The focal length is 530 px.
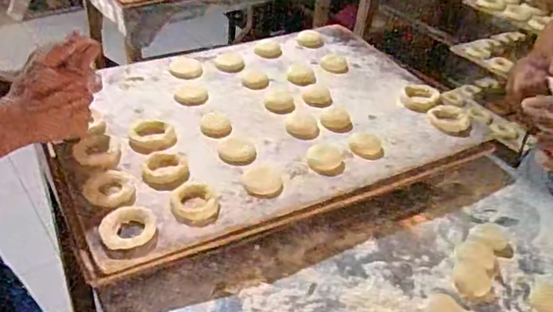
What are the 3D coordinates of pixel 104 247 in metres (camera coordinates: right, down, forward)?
(-0.184, 0.098, 0.558)

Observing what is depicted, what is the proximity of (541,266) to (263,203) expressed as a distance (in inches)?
13.90

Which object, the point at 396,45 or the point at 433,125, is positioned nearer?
the point at 433,125

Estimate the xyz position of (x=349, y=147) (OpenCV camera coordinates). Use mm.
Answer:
(99, -12, 720)

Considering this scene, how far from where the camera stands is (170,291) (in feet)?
1.900

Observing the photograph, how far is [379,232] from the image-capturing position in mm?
679

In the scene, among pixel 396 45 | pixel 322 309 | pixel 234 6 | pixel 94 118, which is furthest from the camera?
pixel 396 45

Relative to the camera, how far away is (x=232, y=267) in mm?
622

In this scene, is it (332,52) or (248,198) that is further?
(332,52)

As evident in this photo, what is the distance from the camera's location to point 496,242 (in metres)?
0.681

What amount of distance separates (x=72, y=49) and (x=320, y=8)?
4.740ft

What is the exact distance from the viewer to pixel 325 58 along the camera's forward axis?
0.898m

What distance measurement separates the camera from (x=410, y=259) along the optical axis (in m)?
0.651

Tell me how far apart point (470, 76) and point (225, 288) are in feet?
4.766

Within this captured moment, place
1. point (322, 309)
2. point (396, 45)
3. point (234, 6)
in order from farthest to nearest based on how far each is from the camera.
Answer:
point (396, 45), point (234, 6), point (322, 309)

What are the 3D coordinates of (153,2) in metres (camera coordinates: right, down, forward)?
(-0.362, -0.452, 1.543)

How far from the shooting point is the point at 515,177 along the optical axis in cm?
78.7

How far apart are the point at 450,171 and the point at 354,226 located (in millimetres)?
168

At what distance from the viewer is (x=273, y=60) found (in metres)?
0.893

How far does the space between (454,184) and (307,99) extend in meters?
0.252

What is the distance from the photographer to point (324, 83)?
85.1cm

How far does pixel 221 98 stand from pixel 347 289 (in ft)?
1.145

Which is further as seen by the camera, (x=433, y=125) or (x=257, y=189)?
(x=433, y=125)
